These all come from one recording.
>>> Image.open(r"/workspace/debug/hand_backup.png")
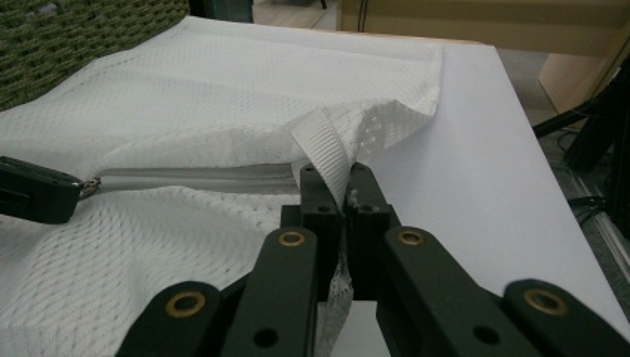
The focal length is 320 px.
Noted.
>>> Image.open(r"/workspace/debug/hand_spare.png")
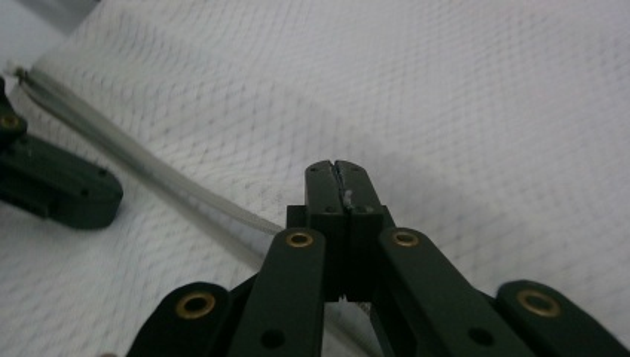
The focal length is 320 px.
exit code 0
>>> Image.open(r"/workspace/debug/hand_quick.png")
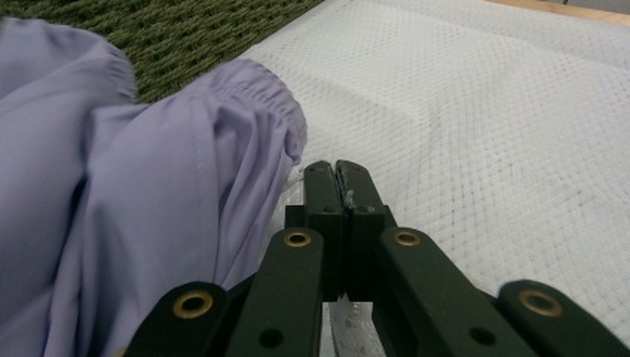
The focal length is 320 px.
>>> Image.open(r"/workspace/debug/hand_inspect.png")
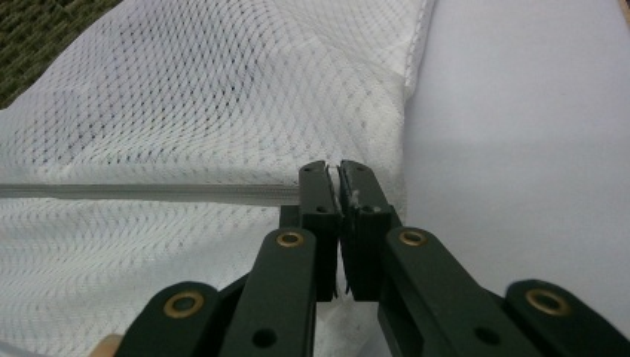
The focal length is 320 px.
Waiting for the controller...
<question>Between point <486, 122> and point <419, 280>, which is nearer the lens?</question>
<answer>point <419, 280></answer>
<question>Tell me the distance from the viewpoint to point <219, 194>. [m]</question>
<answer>0.159</answer>
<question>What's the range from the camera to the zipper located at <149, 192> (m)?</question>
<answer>0.172</answer>
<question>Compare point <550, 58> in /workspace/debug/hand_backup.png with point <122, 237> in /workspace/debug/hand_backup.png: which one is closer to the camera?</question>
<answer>point <122, 237> in /workspace/debug/hand_backup.png</answer>
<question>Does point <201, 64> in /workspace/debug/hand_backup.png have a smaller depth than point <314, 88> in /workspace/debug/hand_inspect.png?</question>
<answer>Nope</answer>
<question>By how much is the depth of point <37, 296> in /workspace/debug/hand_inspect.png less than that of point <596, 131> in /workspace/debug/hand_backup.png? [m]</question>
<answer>1.054</answer>
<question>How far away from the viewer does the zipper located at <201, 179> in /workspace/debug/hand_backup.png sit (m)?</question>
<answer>0.219</answer>
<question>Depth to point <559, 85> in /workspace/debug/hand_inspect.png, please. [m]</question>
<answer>0.149</answer>
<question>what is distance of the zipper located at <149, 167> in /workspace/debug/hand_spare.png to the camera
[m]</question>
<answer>0.151</answer>
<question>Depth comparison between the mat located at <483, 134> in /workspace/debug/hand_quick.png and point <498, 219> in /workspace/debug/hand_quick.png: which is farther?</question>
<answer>mat located at <483, 134> in /workspace/debug/hand_quick.png</answer>
